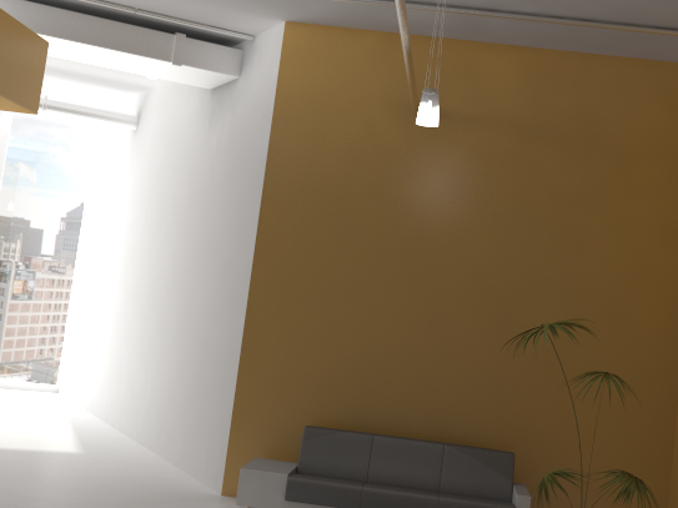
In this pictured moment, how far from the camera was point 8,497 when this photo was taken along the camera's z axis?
9.16 metres

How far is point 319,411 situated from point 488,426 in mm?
1566

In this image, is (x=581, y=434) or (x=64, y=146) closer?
(x=581, y=434)

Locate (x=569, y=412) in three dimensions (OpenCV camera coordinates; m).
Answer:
(2.11, 1.44, 10.12)

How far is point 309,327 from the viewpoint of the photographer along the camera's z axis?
10.4m

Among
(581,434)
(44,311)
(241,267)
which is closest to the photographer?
(581,434)

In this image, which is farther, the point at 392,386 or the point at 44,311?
the point at 44,311

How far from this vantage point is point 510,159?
10.3 metres

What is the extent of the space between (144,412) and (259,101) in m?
4.24

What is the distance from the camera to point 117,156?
16354mm

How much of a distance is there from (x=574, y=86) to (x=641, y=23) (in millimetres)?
1272

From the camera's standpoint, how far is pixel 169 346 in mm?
12574

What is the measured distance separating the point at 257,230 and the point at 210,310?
134 cm

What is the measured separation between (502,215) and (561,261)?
27.1 inches

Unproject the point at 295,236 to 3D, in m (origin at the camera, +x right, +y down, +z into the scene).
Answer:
(-0.41, -0.17, 10.46)

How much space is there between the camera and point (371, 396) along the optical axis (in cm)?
1030

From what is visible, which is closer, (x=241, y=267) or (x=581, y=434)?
(x=581, y=434)

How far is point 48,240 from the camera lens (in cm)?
1765

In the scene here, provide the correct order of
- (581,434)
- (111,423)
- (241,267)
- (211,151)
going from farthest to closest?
1. (111,423)
2. (211,151)
3. (241,267)
4. (581,434)

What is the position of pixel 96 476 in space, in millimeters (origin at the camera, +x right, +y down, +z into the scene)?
(-2265, 2076, 10620)

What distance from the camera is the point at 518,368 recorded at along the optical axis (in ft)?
33.4

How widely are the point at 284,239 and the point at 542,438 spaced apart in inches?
119

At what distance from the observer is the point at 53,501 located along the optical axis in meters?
9.22
